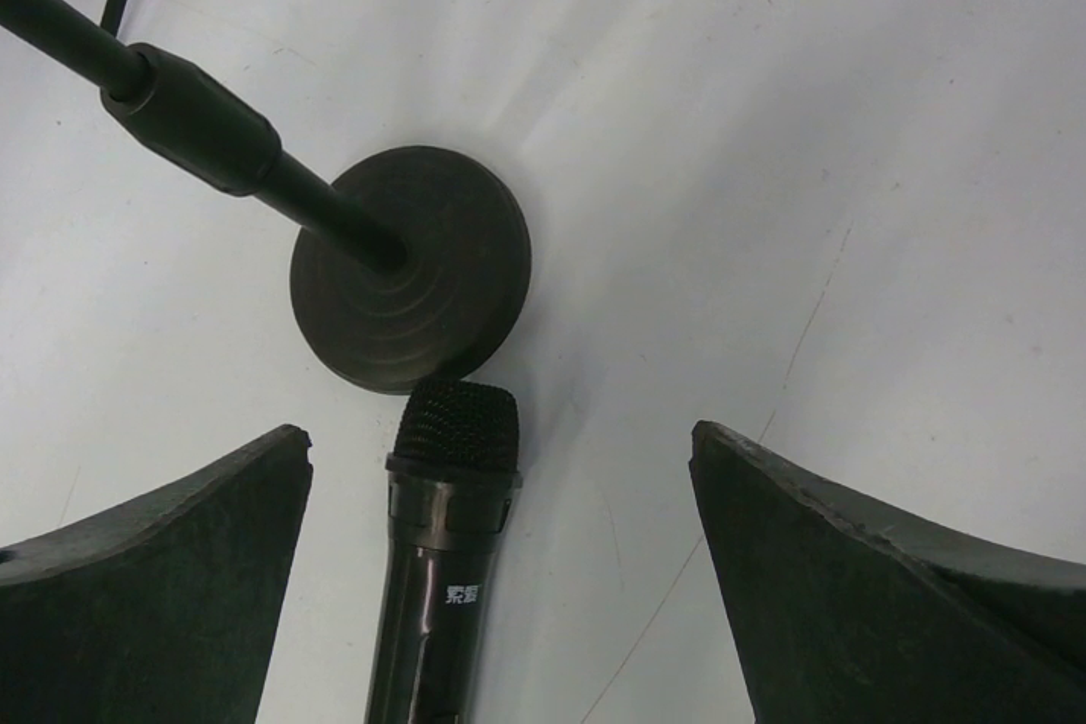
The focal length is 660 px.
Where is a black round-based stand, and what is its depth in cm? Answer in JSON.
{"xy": [399, 327], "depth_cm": 27.1}
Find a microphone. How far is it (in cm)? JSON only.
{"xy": [454, 458], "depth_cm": 22.2}
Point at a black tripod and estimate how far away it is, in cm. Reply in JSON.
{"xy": [412, 248], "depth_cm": 27.2}
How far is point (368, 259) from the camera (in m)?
0.258
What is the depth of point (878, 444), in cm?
22.1
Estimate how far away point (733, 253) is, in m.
0.248
